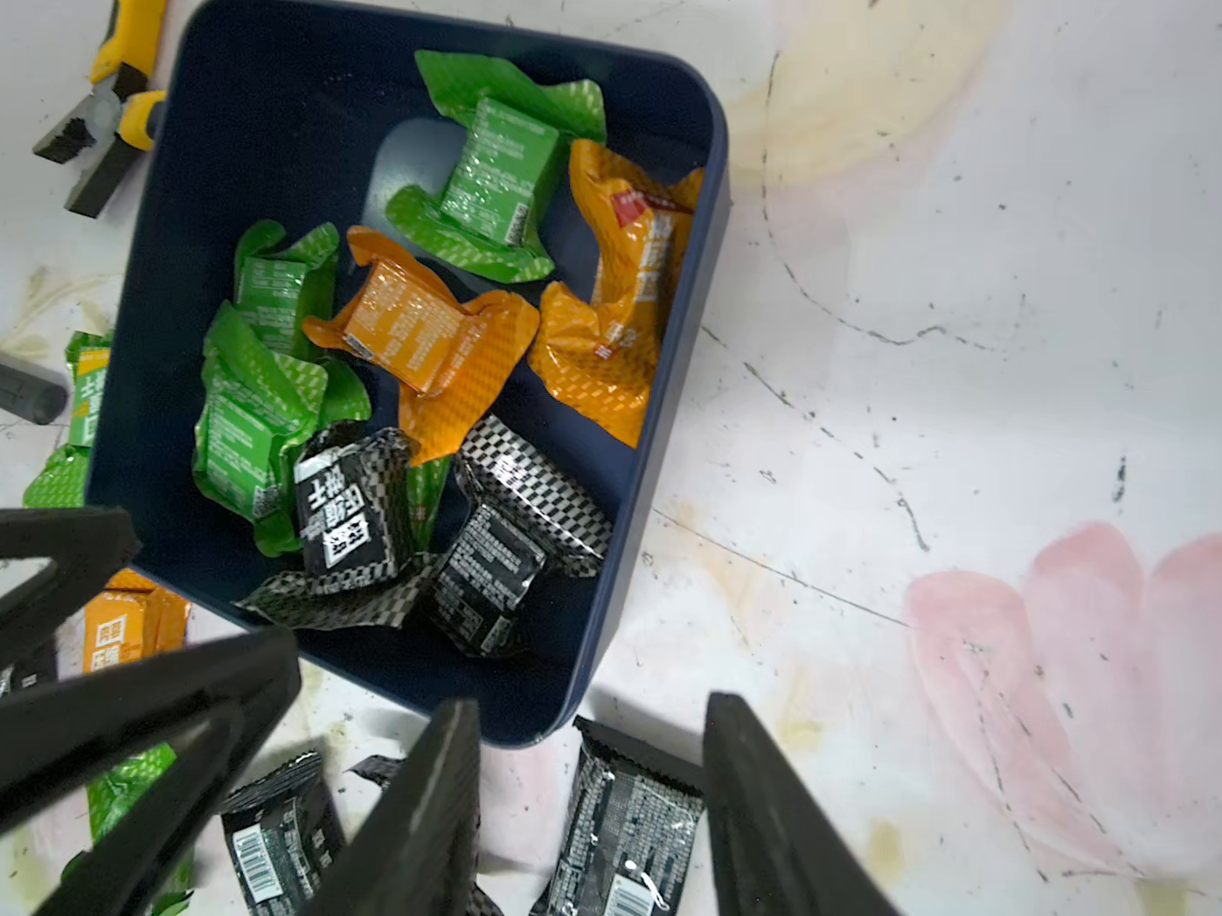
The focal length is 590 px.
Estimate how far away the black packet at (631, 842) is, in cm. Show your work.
True span: about 4.4 cm
Edges: (565, 826), (691, 857)
Apparent span = sqrt((691 - 565)^2 + (857 - 826)^2) = 130 px
Distance from the camera = focal length * true span / apparent span = 590 * 4.4 / 130 = 20.0 cm
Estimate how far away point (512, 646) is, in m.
0.209
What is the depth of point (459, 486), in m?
0.211
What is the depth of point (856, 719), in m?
0.197
